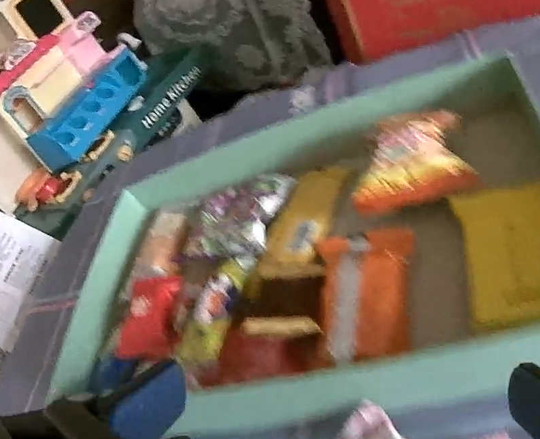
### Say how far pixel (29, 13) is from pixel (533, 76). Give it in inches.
As the crow flies, pixel (29, 13) to pixel (533, 76) is 39.2 inches.

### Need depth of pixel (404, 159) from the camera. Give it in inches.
The depth of pixel (404, 159) is 12.8 inches.

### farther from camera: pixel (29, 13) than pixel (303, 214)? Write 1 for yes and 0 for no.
1

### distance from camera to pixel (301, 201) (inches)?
Measured from the camera, pixel (301, 201) is 16.1 inches away.

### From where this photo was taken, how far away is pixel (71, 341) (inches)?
The depth of pixel (71, 341) is 15.2 inches.

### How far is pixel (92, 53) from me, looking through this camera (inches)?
The estimated depth of pixel (92, 53) from the camera is 40.7 inches.

